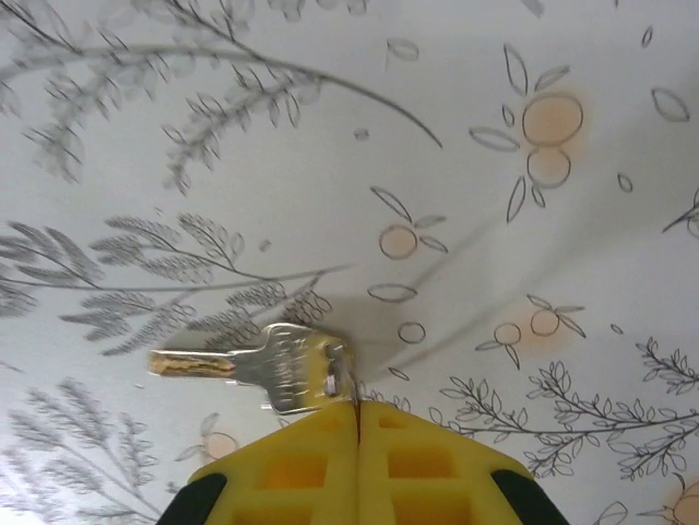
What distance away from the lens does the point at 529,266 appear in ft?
0.325

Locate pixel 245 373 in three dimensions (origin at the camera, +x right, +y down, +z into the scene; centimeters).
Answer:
(-2.8, 2.9, 11.0)

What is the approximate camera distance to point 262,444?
0.238ft

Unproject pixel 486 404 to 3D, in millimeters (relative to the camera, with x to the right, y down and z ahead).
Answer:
(34, 36, 107)

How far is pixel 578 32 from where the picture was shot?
0.088 metres

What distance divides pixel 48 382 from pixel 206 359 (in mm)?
46

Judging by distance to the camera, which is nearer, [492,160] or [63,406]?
[492,160]

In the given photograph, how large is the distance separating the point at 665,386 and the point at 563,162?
0.201 ft

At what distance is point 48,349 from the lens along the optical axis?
0.112 metres

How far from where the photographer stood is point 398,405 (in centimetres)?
10.9

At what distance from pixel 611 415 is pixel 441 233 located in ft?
0.208

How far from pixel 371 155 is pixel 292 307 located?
4.1cm

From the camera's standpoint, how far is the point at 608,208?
9.5 cm

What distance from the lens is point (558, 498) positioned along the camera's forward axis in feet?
0.367

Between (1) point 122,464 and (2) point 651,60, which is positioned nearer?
(2) point 651,60

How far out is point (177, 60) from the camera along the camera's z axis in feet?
0.310

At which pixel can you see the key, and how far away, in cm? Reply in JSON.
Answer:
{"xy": [257, 363], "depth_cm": 10.9}
